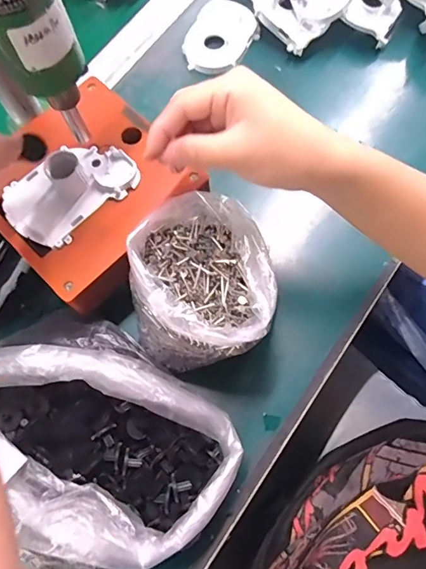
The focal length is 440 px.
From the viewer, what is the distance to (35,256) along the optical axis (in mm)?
344

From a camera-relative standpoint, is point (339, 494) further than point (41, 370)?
Yes

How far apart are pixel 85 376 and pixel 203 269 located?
11.4 cm

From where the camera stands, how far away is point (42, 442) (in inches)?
13.10

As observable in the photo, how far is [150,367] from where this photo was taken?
13.02 inches

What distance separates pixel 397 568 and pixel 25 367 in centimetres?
26.1

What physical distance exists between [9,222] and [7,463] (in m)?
0.18

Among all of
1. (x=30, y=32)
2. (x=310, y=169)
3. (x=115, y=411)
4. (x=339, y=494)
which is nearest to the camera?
(x=30, y=32)

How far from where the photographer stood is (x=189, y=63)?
0.49 m

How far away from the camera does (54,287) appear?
0.33m

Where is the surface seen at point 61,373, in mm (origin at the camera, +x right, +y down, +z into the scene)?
(-109, 64, 316)

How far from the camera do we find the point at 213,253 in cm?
32.4

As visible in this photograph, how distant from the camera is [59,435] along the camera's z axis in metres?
0.34

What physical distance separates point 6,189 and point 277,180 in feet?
0.73

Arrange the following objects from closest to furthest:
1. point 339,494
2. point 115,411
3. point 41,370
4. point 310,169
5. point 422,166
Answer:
1. point 310,169
2. point 41,370
3. point 115,411
4. point 339,494
5. point 422,166

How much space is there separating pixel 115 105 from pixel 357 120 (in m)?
0.25

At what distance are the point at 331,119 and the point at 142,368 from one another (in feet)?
1.08

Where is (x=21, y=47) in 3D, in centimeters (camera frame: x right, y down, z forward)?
(-10.0, -12.3, 23.6)

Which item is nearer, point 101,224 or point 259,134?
point 259,134

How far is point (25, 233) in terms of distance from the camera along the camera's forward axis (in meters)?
0.35

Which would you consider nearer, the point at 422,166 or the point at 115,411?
the point at 115,411

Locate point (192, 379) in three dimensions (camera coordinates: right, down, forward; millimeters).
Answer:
(-17, 79, 364)

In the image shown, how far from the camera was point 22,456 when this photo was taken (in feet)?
1.00
